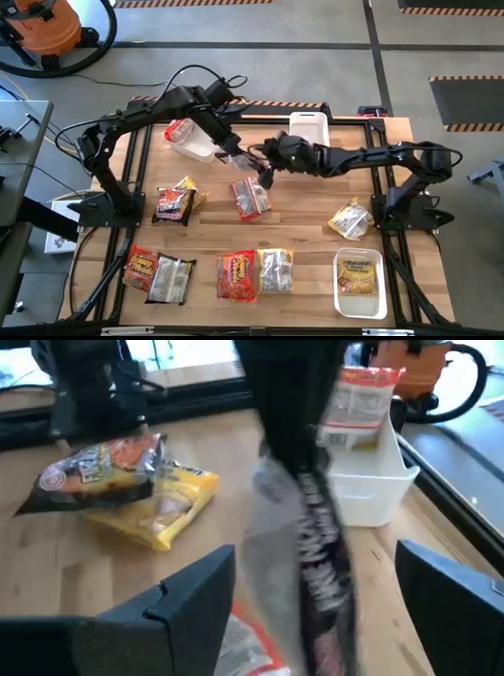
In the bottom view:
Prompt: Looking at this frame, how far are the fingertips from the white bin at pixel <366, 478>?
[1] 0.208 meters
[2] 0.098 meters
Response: 1

